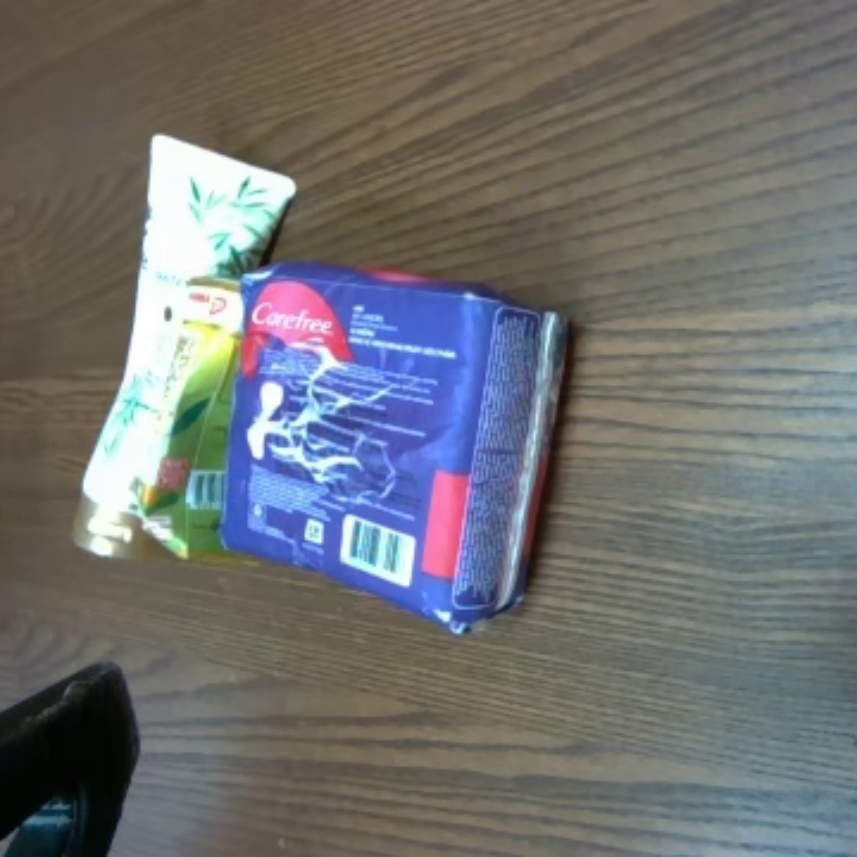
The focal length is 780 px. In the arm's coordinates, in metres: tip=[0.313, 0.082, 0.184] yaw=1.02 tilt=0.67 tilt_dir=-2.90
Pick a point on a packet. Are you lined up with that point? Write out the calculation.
Packet: pixel (153, 503)
Spot straight below the gripper: (783, 540)
Offset right in the image ≈ -0.258 m
Offset up in the image ≈ 0.005 m
Image right, in the arm's axes = (cos(yaw), sin(yaw)) = (cos(1.02), sin(1.02)) = (0.523, 0.852)
Image up, in the arm's axes = (-sin(yaw), cos(yaw)) = (-0.852, 0.523)
Move = offset right · image right + offset up · image up = -0.258 · (0.523, 0.852) + 0.005 · (-0.852, 0.523) = (-0.139, -0.217) m
New position = tip + move = (0.313, 0.082) + (-0.139, -0.217) = (0.174, -0.135) m
Length of the move = √((-0.139)² + (-0.217)²) = 0.258 m
Lined up (within 0.02 m)? 0.258 ≥ 0.02, so no
